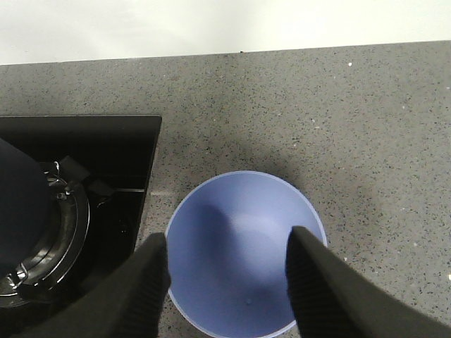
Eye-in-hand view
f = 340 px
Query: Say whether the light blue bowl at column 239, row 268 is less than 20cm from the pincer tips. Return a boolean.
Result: False
